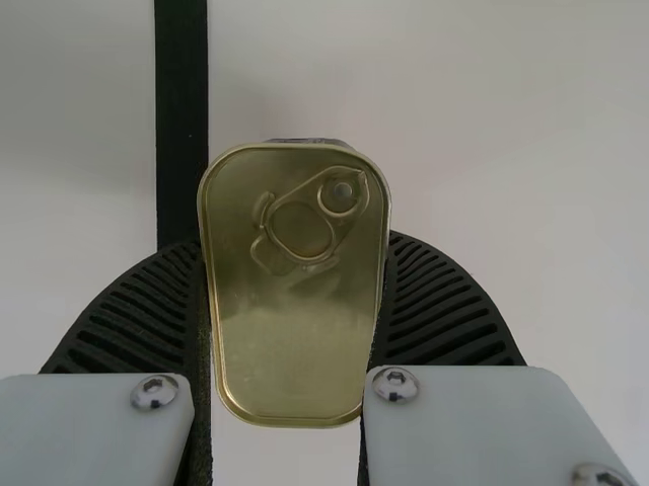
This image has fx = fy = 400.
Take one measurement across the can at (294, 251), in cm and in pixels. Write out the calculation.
Real size ≈ 8.5 cm
Endpoints: (294, 139), (294, 426)
Size in the image = 426 − 139 = 287 px
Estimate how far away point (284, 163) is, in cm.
10.3
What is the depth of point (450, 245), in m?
0.23
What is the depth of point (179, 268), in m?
0.10
